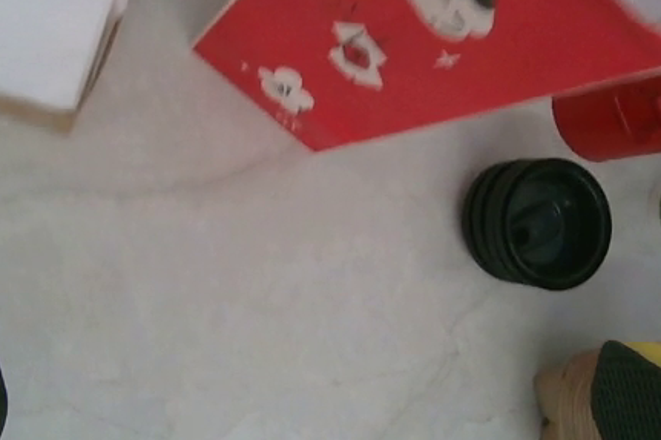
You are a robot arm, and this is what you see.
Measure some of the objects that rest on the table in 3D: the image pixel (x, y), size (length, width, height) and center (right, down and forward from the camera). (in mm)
1. black round container: [546, 224]; [87, 85, 63]; [140, 4, 444] mm

